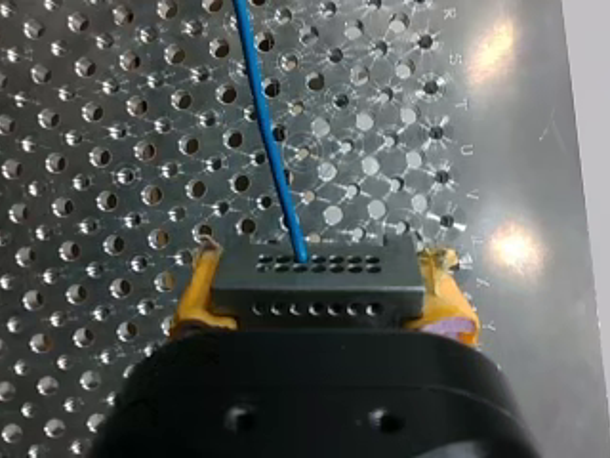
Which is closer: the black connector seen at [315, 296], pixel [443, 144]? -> black connector seen at [315, 296]
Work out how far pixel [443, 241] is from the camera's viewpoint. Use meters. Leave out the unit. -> 0.271
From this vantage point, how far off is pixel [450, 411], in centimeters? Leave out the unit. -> 7.4
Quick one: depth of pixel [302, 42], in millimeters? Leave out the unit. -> 269
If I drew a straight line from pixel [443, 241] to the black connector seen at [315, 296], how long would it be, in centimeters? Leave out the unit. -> 17.2
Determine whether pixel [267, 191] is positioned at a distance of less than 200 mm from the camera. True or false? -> false
